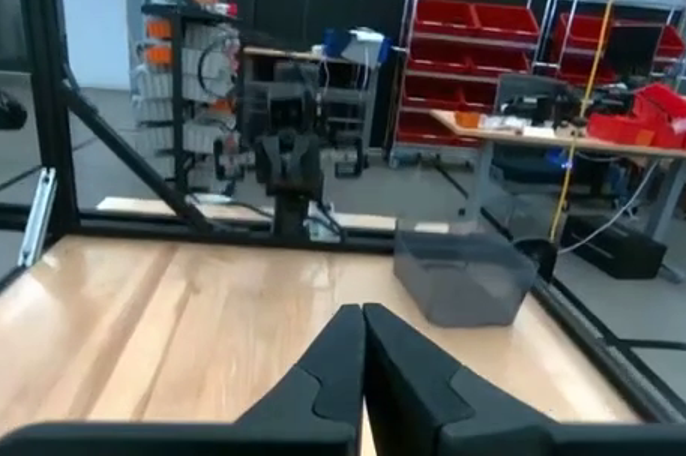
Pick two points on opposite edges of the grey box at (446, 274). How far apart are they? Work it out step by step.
True span ≈ 18.7 cm
Edge pixels: (394, 272), (535, 279)
Span in pixels = √((535 − 394)² + (279 − 272)²) = 141 px
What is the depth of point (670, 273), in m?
2.75
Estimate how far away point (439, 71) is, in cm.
393.7
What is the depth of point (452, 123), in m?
2.45
